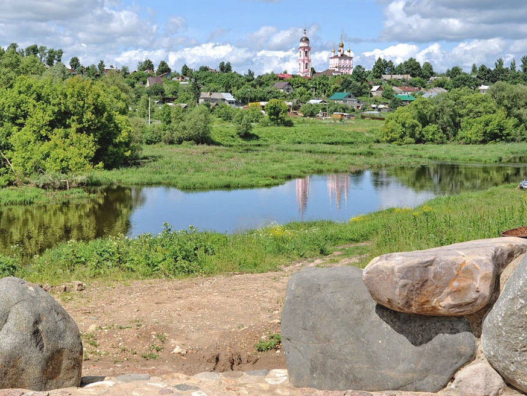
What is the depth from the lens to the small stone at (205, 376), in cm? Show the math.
Edges: (192, 376), (220, 376)
Actual span across the line of sight ≈ 37.0 cm
Span in pixels = 220 - 192 = 28 px
Focal length ≈ 530 px
Depth = focal length × actual span / span in pixels = 530 × 37.0 / 28 = 700.4 cm
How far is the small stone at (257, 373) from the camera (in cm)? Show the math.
Edges: (245, 373), (268, 373)
Actual span across the line of sight ≈ 31.1 cm
Span in pixels = 268 - 245 = 23 px
Depth = focal length × actual span / span in pixels = 530 × 31.1 / 23 = 716.7 cm
